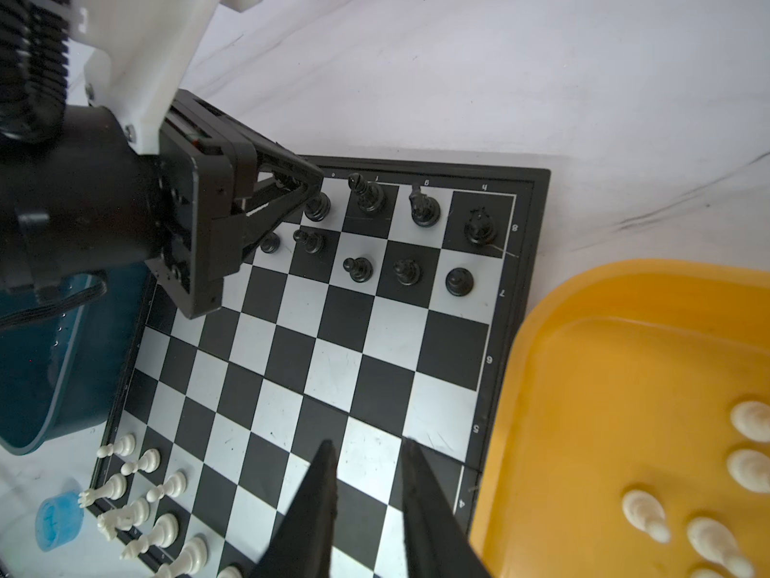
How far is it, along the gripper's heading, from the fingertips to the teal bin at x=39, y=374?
Estimated 214 millimeters.

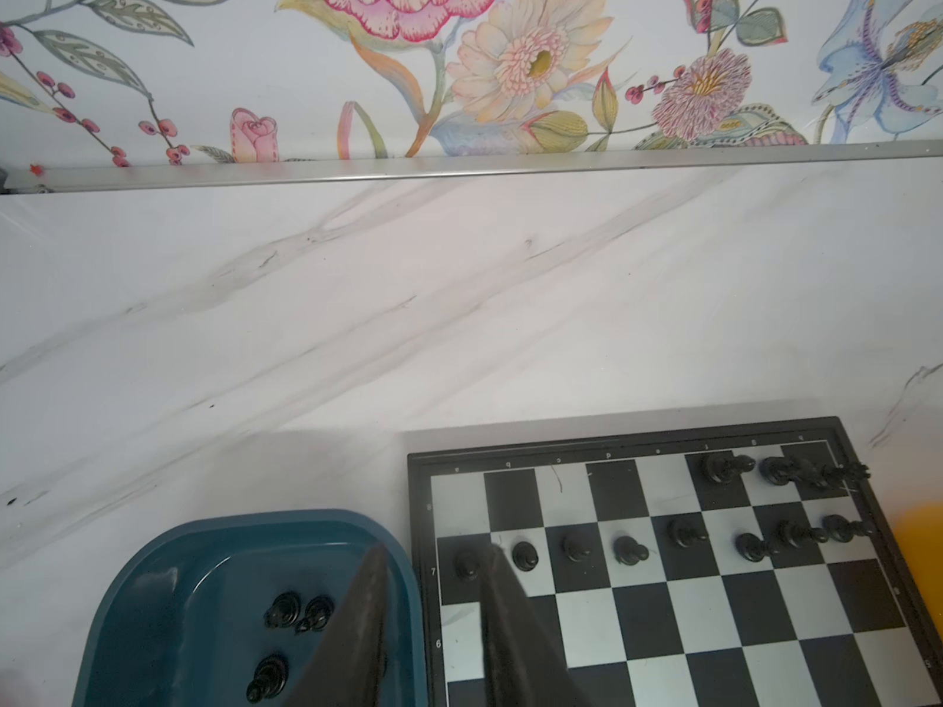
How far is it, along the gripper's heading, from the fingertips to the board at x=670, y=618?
Estimated 83 millimeters.

